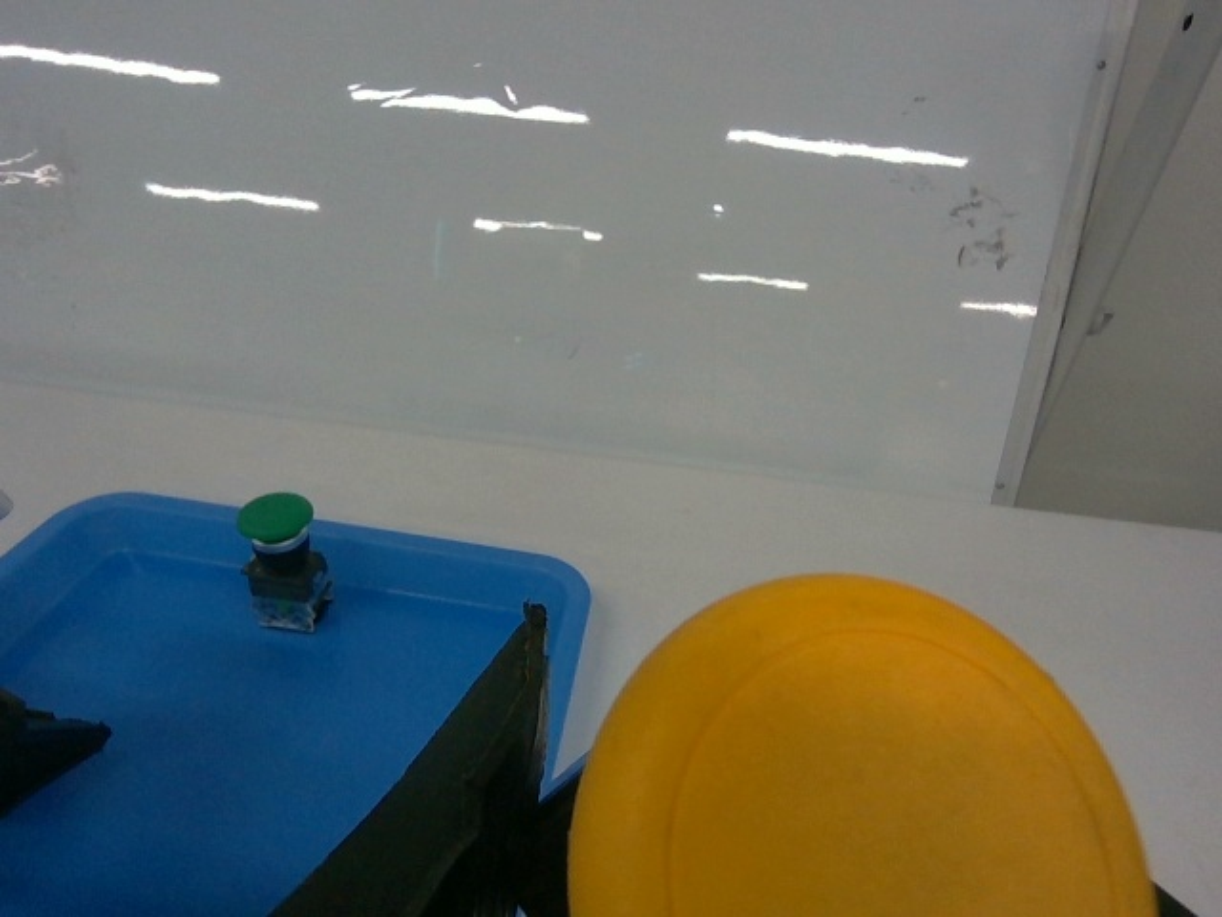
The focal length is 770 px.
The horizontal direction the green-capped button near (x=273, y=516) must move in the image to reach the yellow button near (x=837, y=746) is right.
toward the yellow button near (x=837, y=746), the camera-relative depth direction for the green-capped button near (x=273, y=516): closer
